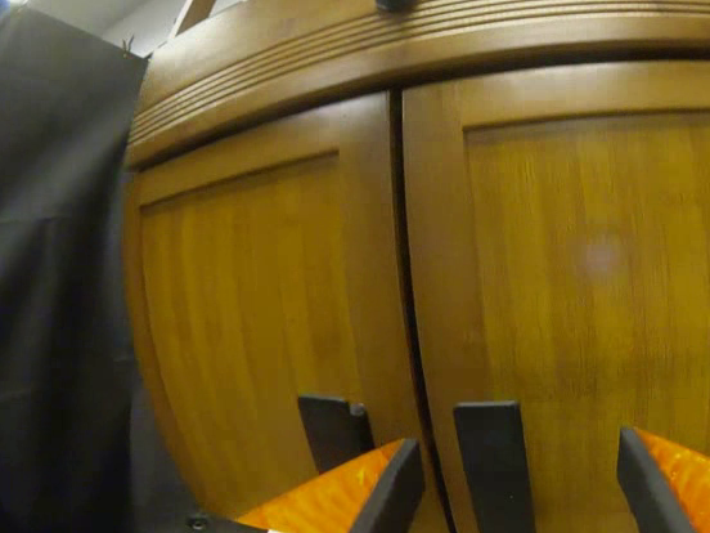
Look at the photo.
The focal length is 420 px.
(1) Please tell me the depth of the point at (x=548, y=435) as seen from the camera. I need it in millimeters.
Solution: around 175 mm
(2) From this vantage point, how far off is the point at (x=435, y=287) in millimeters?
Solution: around 200 mm
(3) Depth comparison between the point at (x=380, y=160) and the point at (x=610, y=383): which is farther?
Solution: the point at (x=380, y=160)
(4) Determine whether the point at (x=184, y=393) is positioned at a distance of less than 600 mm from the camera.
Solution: yep
